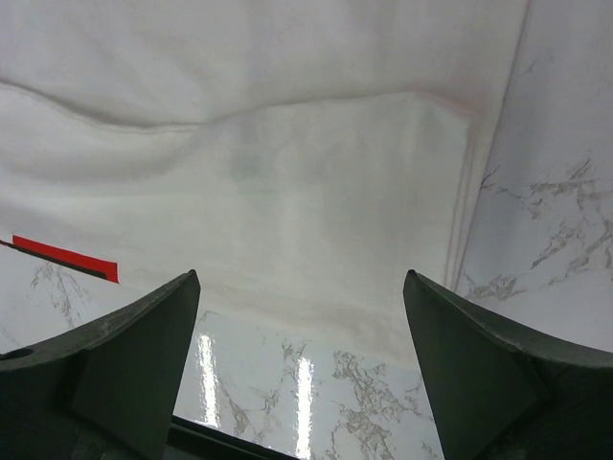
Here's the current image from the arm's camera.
(1) In terms of distance to the camera, which is greater: pixel 213,287 or pixel 484,310?
A: pixel 484,310
B: pixel 213,287
Solution: B: pixel 213,287
(2) In terms of distance to the camera, which is greater: pixel 513,138 or pixel 33,56?
A: pixel 33,56
B: pixel 513,138
Solution: A: pixel 33,56
(3) From where this photo was taken, how far away is pixel 553,246?
A: 0.265 m
B: 0.175 m
Solution: B: 0.175 m
(4) So how far away from us is pixel 429,181 in this picture?
A: 0.056 m
B: 0.339 m
C: 0.187 m
D: 0.103 m
Solution: C: 0.187 m
(5) Depth estimate for pixel 500,149, please.
A: 0.171 m
B: 0.309 m
Solution: A: 0.171 m
(6) Estimate how far pixel 500,149 lies from pixel 33,56 in the physical scene.
A: 0.046 m
B: 0.162 m
C: 0.087 m
D: 0.302 m
Solution: D: 0.302 m
